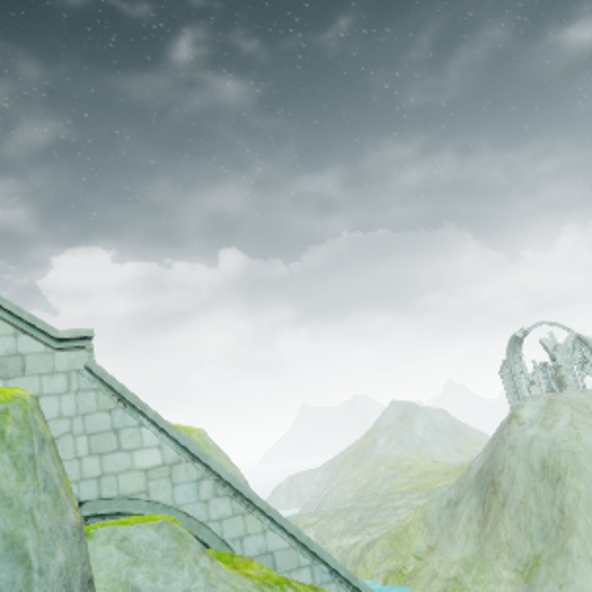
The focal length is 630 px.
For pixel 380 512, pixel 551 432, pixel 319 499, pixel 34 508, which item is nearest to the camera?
pixel 34 508

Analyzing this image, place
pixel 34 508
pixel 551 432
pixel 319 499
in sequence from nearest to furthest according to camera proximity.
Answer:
pixel 34 508 → pixel 551 432 → pixel 319 499

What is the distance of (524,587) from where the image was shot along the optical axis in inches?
1247

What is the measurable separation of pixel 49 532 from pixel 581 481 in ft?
103

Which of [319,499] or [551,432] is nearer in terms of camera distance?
[551,432]

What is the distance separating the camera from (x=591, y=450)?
3254 centimetres

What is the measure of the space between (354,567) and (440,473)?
2234 centimetres

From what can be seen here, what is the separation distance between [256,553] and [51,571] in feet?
24.5

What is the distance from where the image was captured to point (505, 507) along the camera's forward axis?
34574 mm

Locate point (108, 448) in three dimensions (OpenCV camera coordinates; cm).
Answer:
(-344, 274, 1123)

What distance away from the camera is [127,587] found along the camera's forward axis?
28.1 feet

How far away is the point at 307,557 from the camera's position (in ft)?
41.0

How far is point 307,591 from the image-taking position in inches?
452

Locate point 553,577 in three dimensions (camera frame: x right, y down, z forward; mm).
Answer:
(11628, 12829, 30959)

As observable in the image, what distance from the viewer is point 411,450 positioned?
3241 inches

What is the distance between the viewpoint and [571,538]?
3114cm

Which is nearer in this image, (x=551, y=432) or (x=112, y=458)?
(x=112, y=458)

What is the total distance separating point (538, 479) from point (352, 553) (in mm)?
16327

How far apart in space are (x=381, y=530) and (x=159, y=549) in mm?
39879

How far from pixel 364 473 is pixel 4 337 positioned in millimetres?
74457

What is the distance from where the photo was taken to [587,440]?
1294 inches

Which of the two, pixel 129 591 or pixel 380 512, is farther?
pixel 380 512

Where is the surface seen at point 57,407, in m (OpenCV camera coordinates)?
(-4.32, 1.98, 10.99)
